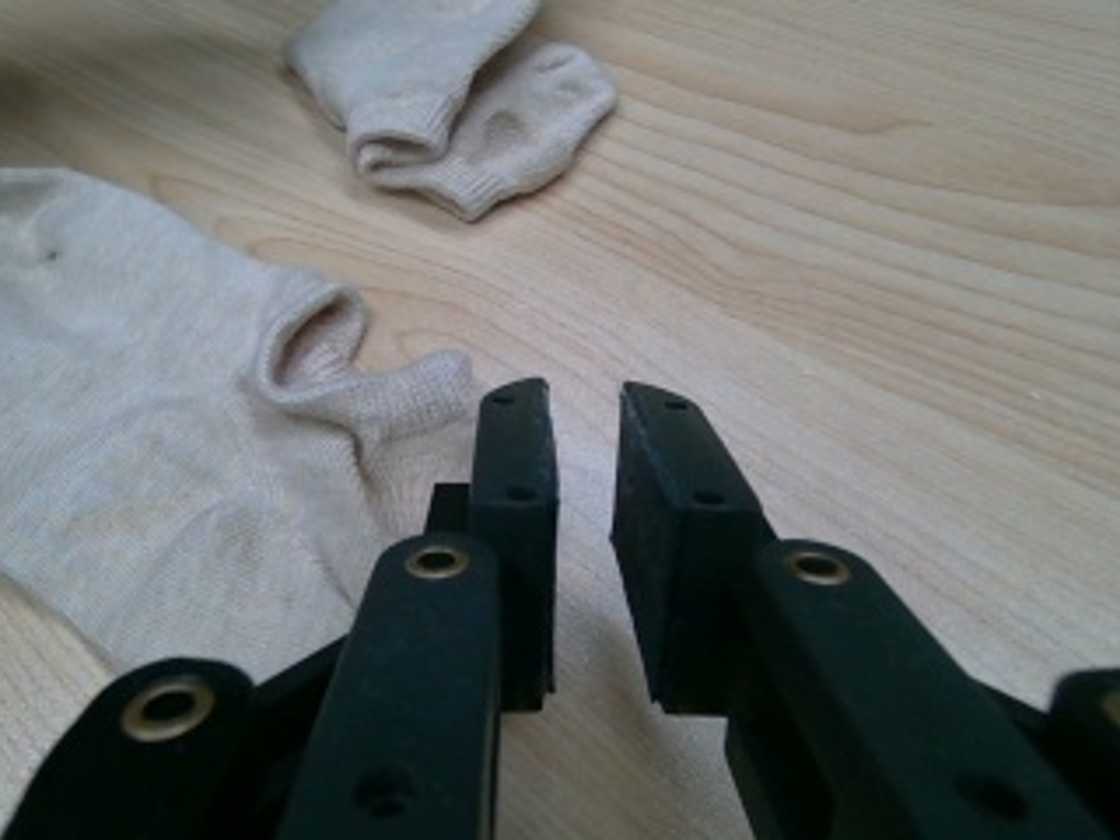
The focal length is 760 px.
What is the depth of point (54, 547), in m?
0.137
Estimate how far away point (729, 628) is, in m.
0.075
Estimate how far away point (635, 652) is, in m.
0.116
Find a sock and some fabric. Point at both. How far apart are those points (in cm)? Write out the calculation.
Sock: at (110, 390), depth ≈ 15.8 cm
Fabric: at (467, 120), depth ≈ 19.6 cm
Gap across the image ≈ 10.1 cm
Depth gap = 19.6 - 15.8 = 3.8 cm
Straight-line distance = √(gap across the image² + depth gap²) = √(10.1² + 3.8²) = 10.8 cm
